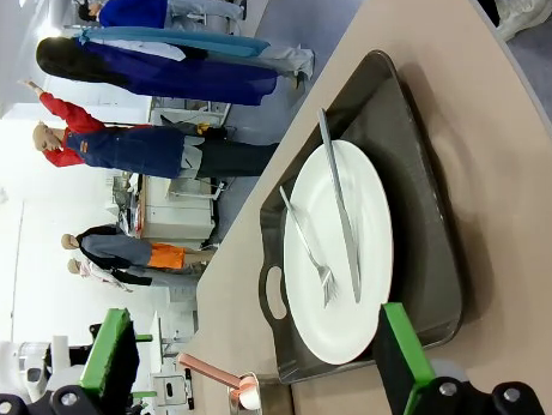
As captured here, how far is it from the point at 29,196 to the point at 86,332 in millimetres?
1916

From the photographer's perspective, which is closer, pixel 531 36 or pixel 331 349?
pixel 331 349

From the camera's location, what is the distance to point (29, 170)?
15.642 feet

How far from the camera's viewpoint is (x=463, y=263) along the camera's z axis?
1.088 feet

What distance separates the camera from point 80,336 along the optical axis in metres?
4.473

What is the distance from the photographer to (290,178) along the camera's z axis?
0.617m

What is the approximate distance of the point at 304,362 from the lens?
58.5 centimetres

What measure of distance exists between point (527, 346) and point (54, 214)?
5.549 metres

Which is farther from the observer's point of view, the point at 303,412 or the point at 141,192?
the point at 141,192

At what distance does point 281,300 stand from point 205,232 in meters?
4.075

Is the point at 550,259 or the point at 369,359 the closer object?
the point at 550,259

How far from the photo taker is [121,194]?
4720mm

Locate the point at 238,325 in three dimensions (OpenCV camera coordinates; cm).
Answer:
(-7.8, 25.1, 90.2)

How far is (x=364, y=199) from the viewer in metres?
0.446

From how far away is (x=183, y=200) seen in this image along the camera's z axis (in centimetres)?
466.5

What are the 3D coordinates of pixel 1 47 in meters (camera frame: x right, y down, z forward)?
(-2.694, -1.575, 3.486)

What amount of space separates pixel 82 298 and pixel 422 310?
502.8 cm

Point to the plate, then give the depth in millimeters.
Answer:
[340,250], 498 millimeters
